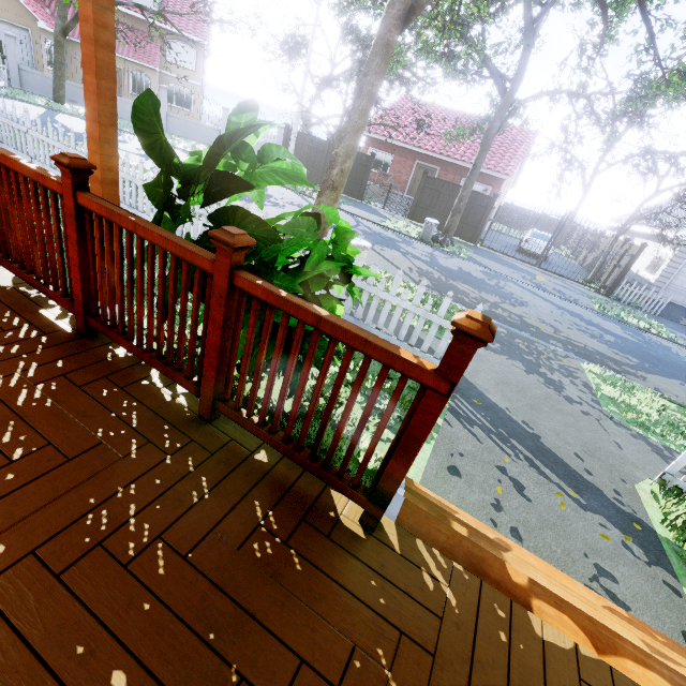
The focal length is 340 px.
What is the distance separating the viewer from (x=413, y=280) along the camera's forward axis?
9625 millimetres

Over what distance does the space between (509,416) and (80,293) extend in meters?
4.80

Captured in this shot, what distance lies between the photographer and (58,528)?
4.32 feet

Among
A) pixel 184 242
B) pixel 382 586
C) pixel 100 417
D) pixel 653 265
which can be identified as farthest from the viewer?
pixel 653 265

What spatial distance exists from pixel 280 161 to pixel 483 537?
326 centimetres

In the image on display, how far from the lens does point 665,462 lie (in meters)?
4.82

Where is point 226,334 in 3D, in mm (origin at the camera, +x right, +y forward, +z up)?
(-581, 1714, 40)

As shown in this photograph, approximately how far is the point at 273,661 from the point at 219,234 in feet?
5.24

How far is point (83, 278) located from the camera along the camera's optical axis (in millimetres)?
2076

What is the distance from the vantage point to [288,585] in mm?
1378

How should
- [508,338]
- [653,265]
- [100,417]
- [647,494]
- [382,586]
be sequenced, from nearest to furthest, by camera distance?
[382,586] → [100,417] → [647,494] → [508,338] → [653,265]

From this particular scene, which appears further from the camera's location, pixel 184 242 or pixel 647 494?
pixel 647 494

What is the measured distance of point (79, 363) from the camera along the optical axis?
2.06 metres

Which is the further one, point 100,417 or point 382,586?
point 100,417

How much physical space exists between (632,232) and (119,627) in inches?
1258

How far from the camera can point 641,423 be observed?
221 inches

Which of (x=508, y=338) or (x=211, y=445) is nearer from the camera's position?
(x=211, y=445)

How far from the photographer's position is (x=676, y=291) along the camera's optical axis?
16.8 m

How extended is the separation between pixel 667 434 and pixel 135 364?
7636 millimetres

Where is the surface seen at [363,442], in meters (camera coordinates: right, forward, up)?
(0.20, 3.24, -0.94)

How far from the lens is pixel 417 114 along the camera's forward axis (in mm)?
24734

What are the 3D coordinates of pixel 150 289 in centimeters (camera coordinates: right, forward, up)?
(-104, 185, 29)

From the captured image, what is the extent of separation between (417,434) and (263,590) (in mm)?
855
